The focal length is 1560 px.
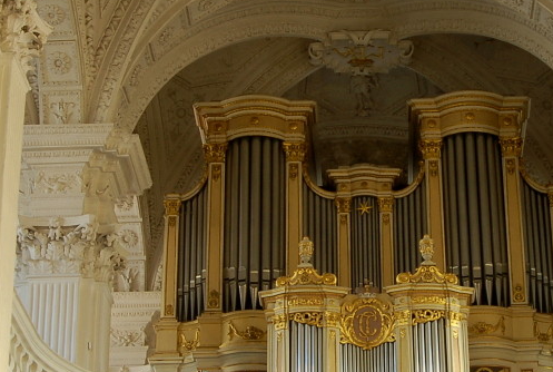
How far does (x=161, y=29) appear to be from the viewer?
1838cm

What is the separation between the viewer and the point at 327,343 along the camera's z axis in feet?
51.8

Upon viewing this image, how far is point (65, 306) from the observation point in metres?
16.9

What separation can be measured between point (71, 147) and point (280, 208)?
3283 mm

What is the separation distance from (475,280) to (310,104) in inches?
128

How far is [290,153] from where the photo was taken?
19.8 metres

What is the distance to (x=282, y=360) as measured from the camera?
1576 cm

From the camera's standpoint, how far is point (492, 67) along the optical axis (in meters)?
21.9

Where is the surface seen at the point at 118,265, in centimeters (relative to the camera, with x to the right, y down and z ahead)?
(-178, 90, 1781)

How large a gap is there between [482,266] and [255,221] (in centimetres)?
287

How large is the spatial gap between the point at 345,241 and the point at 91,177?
361cm

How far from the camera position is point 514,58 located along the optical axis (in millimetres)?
21710

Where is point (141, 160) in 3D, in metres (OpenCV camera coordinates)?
(-1.57, -0.29, 18.34)

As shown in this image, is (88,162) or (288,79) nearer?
(88,162)

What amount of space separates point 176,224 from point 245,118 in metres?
1.60

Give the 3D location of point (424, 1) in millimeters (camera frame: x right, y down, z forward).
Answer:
(1964, -2447, 20681)

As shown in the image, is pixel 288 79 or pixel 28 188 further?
pixel 288 79

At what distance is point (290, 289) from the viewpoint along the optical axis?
1608cm

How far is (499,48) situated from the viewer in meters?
21.7

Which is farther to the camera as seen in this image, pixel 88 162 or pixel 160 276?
pixel 160 276

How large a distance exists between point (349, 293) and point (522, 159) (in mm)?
4386
